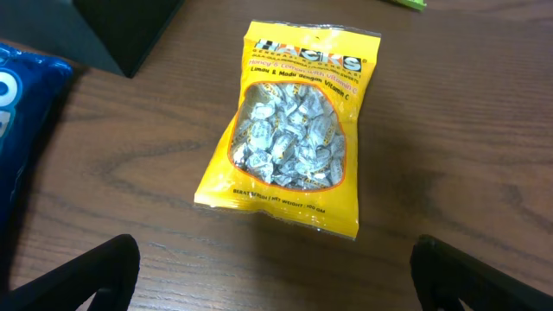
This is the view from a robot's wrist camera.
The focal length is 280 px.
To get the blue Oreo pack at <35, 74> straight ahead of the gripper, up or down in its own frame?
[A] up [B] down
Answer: A
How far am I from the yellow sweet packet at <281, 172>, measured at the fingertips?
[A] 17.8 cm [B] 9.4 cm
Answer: B
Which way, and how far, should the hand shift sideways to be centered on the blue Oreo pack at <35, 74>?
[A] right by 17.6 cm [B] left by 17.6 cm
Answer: B
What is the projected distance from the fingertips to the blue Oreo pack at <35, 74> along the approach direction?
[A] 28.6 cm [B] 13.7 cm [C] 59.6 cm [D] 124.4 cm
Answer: B
